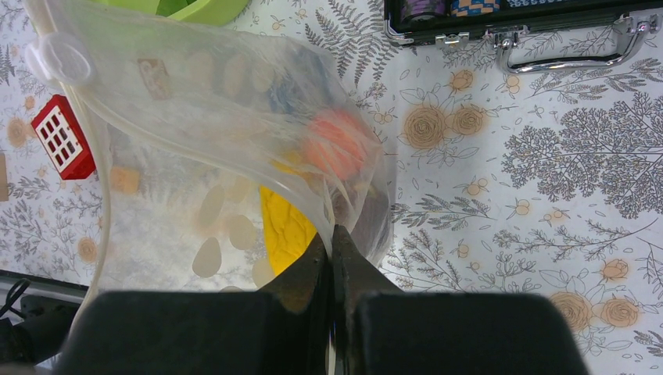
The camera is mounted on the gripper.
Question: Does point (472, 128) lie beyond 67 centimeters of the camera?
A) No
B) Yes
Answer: A)

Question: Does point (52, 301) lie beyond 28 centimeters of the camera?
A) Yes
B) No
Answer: A)

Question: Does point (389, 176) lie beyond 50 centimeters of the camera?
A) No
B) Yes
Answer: A)

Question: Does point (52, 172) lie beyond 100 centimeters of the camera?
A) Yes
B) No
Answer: B)

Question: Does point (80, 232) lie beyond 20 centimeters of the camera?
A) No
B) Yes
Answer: B)

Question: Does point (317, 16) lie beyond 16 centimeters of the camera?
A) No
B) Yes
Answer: B)

